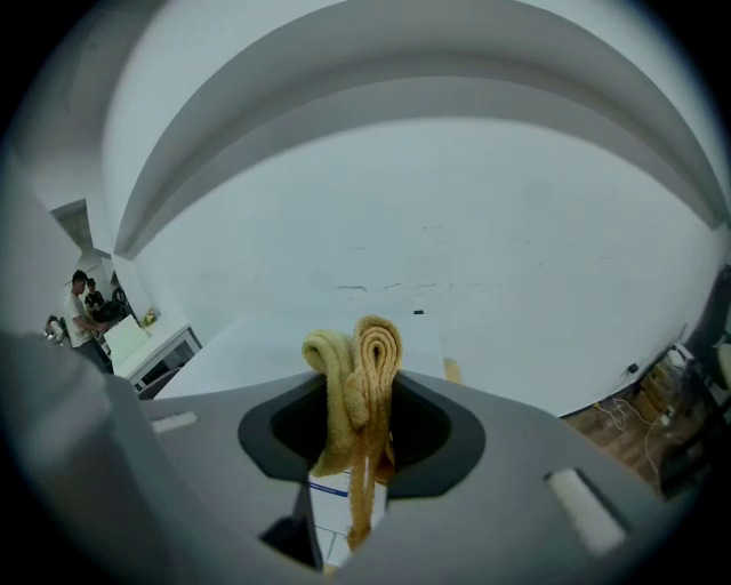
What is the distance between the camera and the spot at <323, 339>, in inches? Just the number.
4
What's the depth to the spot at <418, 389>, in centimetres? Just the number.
8
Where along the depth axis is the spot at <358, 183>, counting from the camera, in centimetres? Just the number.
32
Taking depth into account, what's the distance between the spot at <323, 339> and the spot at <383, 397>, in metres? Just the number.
0.05
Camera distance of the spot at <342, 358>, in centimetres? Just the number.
9
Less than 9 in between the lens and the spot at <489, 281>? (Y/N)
N.
